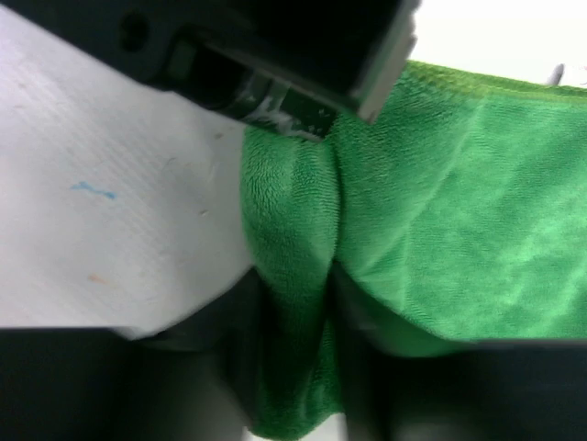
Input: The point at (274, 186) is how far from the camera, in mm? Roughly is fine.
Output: 117 millimetres
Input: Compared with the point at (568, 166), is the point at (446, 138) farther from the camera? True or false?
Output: False
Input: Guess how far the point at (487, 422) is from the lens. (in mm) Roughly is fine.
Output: 29 millimetres
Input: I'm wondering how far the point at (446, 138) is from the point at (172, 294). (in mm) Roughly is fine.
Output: 128 millimetres
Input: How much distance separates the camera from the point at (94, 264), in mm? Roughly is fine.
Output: 149 millimetres
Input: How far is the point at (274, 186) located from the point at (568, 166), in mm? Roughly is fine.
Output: 137 millimetres
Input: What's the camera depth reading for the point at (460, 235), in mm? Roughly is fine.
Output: 163 millimetres
